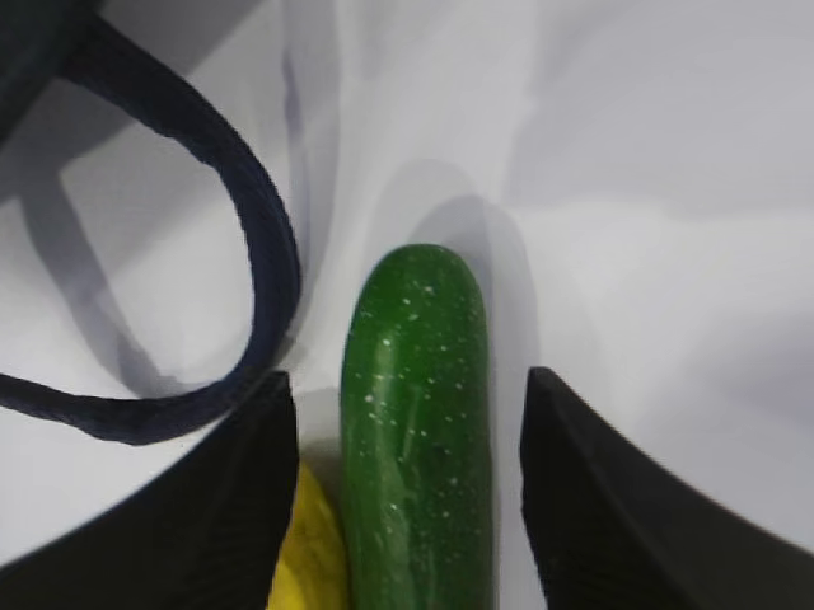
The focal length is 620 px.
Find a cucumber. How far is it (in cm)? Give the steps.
Pixel: (417, 431)
Endpoints: (341, 428), (489, 426)
Apparent size = sqrt((489 - 341)^2 + (428 - 426)^2) = 148 px
Physical size ≈ 4.1 cm
Depth = focal length * physical size / apparent size = 620 * 4.1 / 148 = 17.2 cm
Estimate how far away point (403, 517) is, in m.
0.161
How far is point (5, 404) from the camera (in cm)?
23.2
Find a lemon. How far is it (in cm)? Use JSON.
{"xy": [313, 552], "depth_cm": 17.3}
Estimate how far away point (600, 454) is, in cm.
8.8
